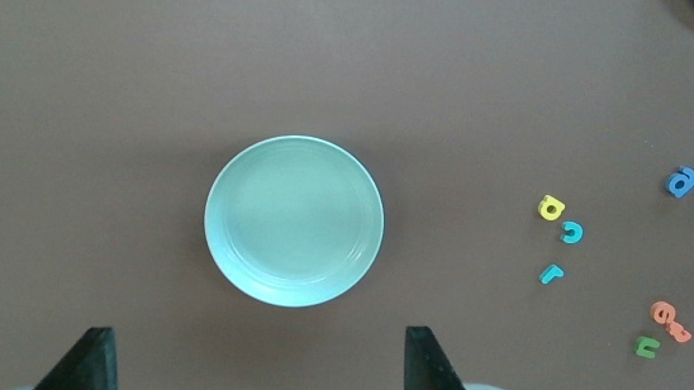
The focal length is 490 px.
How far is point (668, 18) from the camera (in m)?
0.53
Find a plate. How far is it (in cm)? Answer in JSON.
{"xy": [293, 213], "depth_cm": 56.2}
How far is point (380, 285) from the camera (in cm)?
58.1
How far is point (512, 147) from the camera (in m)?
0.55
